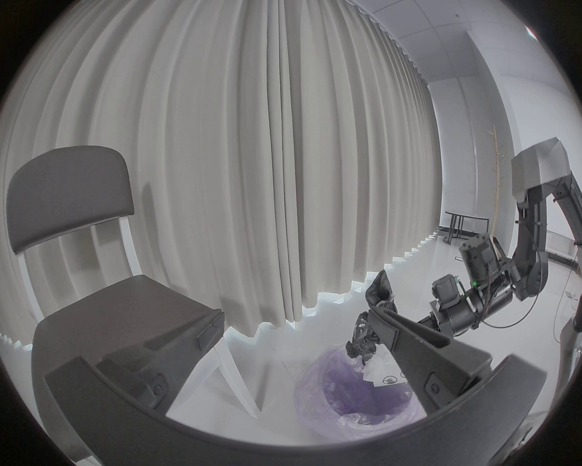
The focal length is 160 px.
**Question:** Assess if point (264, 142) is at a larger distance from the camera than point (216, 355). Write 1 for yes and 0 for no.
**Answer:** 1

**Question:** So how far away from us is point (305, 296) in this picture?
**Answer:** about 77.8 centimeters

**Question:** Give the depth of point (170, 291) relative to the camera.
**Answer:** about 26.2 centimeters

**Question:** the depth at point (333, 235)?
**Answer:** about 82.2 centimeters

**Question:** Depth to point (378, 179), please.
**Answer:** about 93.7 centimeters

